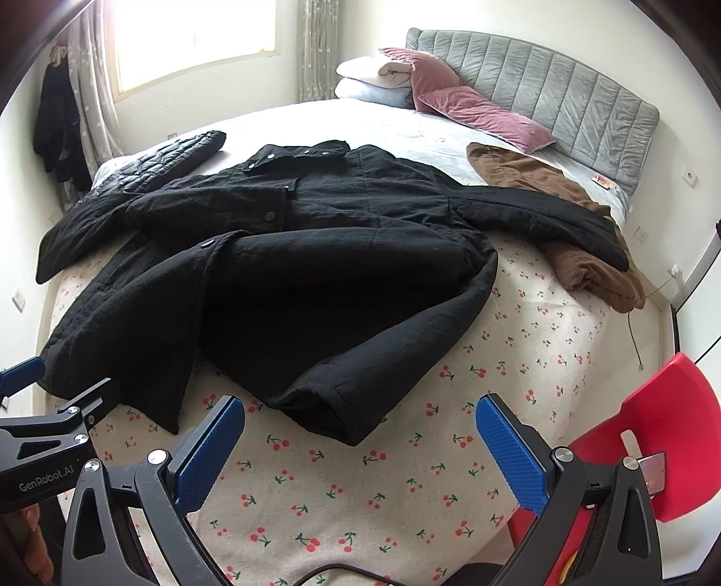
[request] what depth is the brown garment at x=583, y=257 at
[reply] ~33 centimeters
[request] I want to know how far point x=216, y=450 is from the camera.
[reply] ~8 centimeters
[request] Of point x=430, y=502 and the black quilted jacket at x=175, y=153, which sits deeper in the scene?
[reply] The black quilted jacket at x=175, y=153
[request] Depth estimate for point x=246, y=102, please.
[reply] ~172 centimeters
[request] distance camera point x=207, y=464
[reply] ~7 centimeters
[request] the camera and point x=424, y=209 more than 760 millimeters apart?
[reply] No
